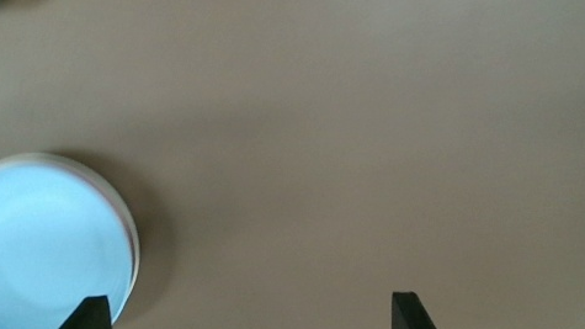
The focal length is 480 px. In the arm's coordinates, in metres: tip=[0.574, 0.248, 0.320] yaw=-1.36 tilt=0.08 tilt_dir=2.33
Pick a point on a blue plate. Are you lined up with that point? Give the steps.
Blue plate: pixel (32, 251)
Spot straight below the gripper: (291, 138)
Error right in the image ≈ -0.263 m
Error up in the image ≈ -0.112 m
Image right, in the arm's axes = (cos(yaw), sin(yaw)) = (cos(-1.36), sin(-1.36)) = (0.209, -0.978)
Image up, in the arm's axes = (-sin(yaw), cos(yaw)) = (0.978, 0.209)
Move = error right * image right + error up * image up = -0.263 * (0.209, -0.978) + (-0.112) * (0.978, 0.209) = (-0.165, 0.234) m
New position = tip + move = (0.574, 0.248) + (-0.165, 0.234) = (0.409, 0.482) m
Distance to move = sqrt((-0.165)^2 + 0.234^2) = 0.286 m
Lined up (within 0.02 m)? 0.286 >= 0.02, so no
